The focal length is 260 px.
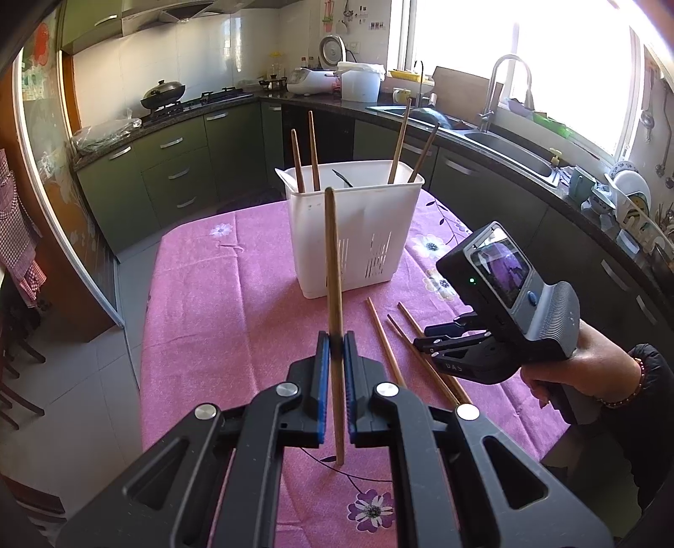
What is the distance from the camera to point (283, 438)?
0.066 metres

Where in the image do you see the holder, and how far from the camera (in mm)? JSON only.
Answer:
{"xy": [350, 228], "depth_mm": 267}

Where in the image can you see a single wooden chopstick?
(333, 270)

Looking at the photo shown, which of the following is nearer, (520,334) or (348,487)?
(520,334)

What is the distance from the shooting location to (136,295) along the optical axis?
3.915ft

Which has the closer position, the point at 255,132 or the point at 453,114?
the point at 453,114

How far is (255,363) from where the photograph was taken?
27.2 centimetres

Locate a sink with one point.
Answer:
[510, 156]

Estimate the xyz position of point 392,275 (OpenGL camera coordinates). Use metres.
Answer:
(0.082, 0.001, -0.360)

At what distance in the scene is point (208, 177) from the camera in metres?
1.515

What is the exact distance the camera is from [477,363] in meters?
0.166

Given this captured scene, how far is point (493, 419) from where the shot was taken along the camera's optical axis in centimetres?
22.3

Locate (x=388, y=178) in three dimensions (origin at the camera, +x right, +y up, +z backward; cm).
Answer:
(6.4, 11.6, -28.7)

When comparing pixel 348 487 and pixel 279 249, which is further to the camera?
pixel 279 249

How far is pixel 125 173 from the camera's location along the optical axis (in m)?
1.073

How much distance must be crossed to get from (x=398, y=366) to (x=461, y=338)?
3.36 inches

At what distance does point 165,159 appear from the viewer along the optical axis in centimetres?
121.9

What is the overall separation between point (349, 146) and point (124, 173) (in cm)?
131.6

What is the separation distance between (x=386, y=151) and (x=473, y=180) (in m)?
0.372

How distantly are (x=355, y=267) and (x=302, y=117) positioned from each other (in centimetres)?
120.7
